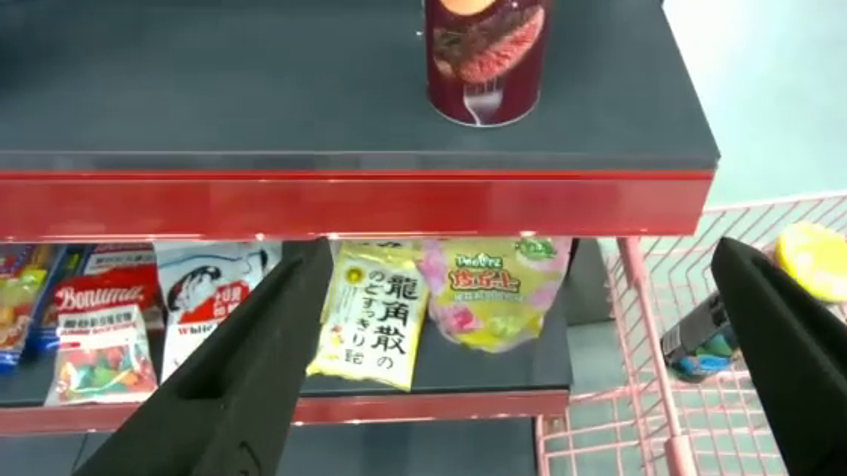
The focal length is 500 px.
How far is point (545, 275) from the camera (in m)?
0.54
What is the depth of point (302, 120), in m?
0.27
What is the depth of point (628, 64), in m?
0.30
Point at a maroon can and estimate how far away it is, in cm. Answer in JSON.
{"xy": [485, 32], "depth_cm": 21.8}
